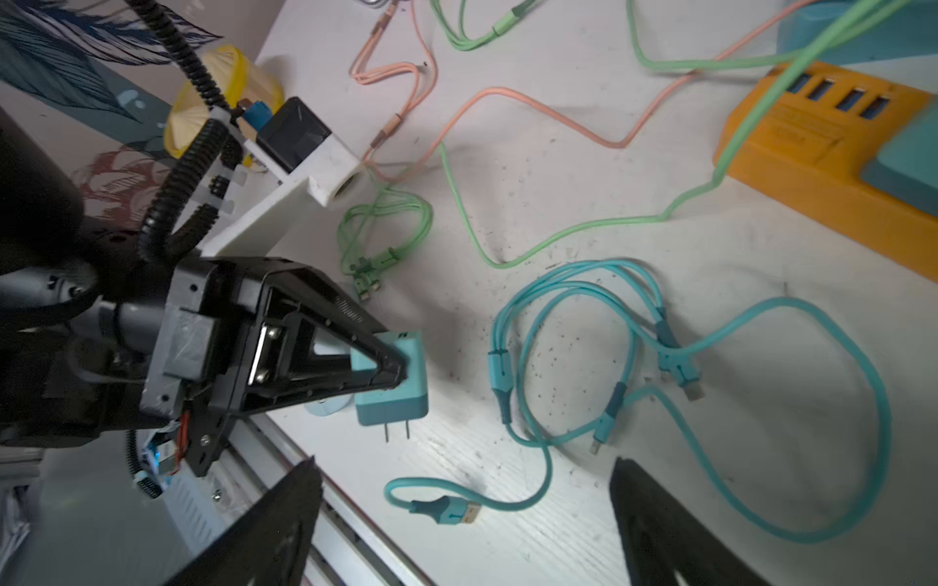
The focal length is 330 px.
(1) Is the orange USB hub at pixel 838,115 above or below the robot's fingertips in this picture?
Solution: above
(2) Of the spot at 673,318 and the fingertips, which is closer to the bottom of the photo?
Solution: the fingertips
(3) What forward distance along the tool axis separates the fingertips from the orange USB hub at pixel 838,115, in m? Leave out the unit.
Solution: 0.110
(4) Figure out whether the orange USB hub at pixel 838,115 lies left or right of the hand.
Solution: right
